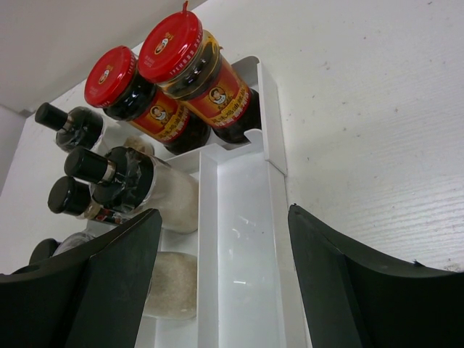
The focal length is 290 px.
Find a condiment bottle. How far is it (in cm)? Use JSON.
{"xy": [181, 59], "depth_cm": 21.6}
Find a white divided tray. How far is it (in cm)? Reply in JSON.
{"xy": [249, 301], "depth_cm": 25.8}
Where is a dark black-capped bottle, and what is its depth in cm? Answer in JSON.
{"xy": [69, 199], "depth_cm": 28.6}
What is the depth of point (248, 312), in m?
0.255
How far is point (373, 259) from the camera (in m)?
0.078
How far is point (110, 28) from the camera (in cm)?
56.3
